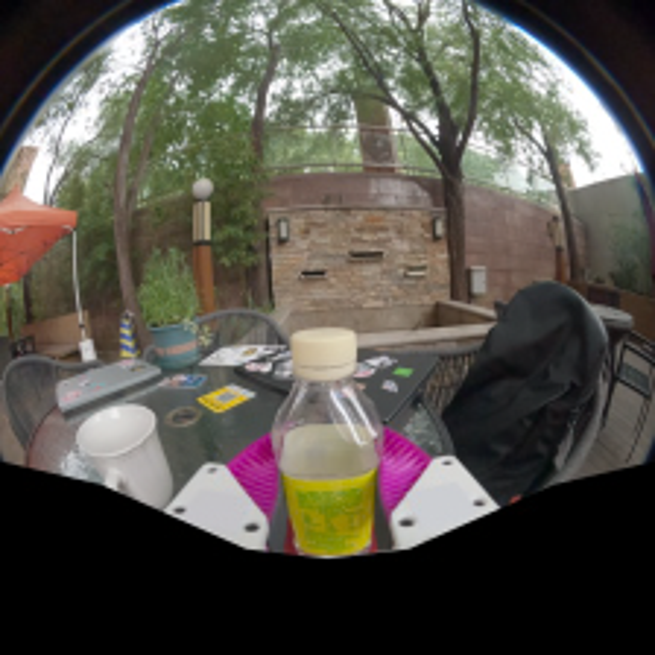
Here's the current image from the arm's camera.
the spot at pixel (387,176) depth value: 3299 millimeters
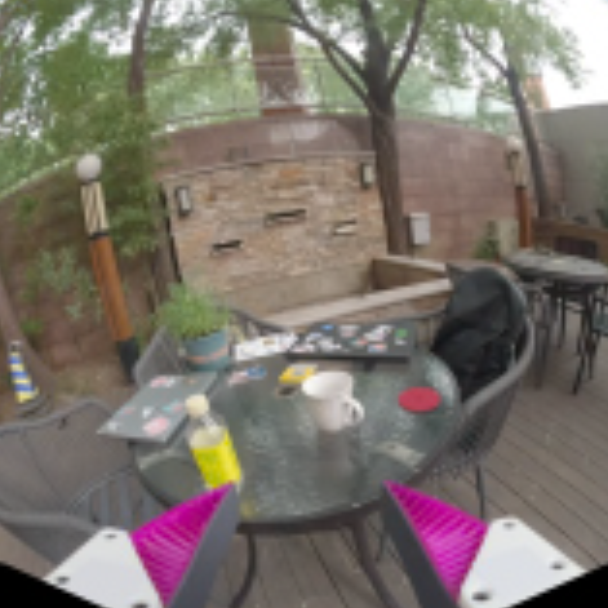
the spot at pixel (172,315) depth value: 951 millimeters
